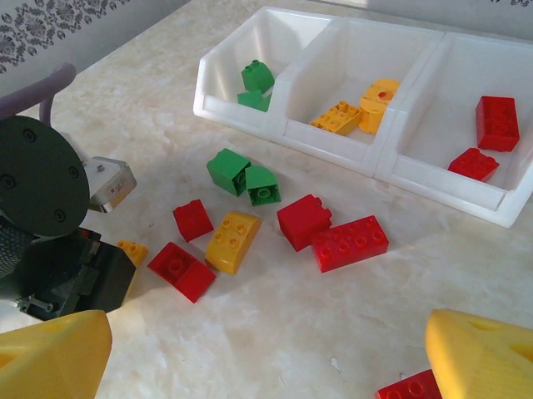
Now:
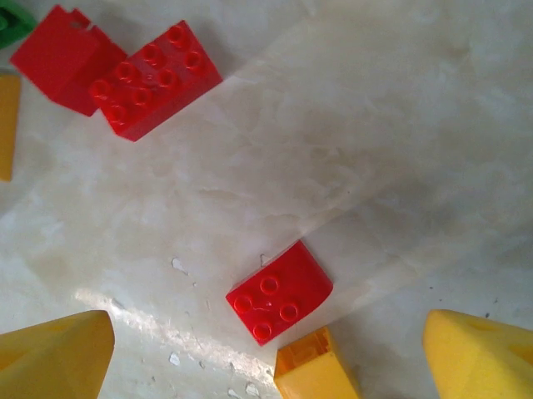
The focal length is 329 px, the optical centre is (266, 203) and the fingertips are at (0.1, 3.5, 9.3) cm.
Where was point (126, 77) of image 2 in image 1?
[336, 235]
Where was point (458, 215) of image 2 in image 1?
out of view
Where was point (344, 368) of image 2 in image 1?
out of view
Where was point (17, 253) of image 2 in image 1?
[221, 321]
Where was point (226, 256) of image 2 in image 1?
[373, 367]
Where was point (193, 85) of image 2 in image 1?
[372, 249]
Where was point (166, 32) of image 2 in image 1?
[362, 219]
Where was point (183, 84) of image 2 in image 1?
[368, 247]
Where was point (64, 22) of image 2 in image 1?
[313, 201]
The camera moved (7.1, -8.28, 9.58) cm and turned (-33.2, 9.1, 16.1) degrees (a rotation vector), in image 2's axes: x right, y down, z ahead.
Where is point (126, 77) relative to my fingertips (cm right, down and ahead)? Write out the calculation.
Same point in image 1: (336, 235)
Lens distortion: small
Without the rotation = (336, 235) rotated by (33.2, -9.1, -16.1) degrees = (265, 18)
Disparity in x = 265 - 126 = 139 px
Pixels from centre = 265 - 266 = -1 px
Depth = (focal length × move right - pixels from centre × move ahead) / disparity = (329 × 7.1 - (-1) × 9.58) / 139 = (2335.9 - (-9.58)) / 139 = 2345.48 / 139 = 16.9 cm
Right of the camera = (x - centre x) × depth / focal length = (126 - 266) × 16.9 / 329 = -7.2 cm
Down from the camera = (y - centre y) × depth / focal length = (77 - 203) × 16.9 / 329 = -6.5 cm
From the fingertips = (right, down, depth) - fingertips = (-7.2, -6.5, 16.9) - (0.1, 3.5, 9.3) = (-7.3, -10.0, 7.6) cm
Between the fingers? no
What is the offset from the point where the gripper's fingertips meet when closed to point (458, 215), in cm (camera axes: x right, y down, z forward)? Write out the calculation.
Same point in image 1: out of view, so can't triangulate
Depth ≈ 17.5 cm
Right of the camera = (x - centre x) × depth / focal length = (458 - 266) × 17.5 / 329 = 10.2 cm
Down from the camera = (y - centre y) × depth / focal length = (215 - 203) × 17.5 / 329 = 0.6 cm
From the fingertips = (right, down, depth) - fingertips = (10.2, 0.6, 17.5) - (0.1, 3.5, 9.3) = (10.1, -2.9, 8.2) cm
Between the fingers? no
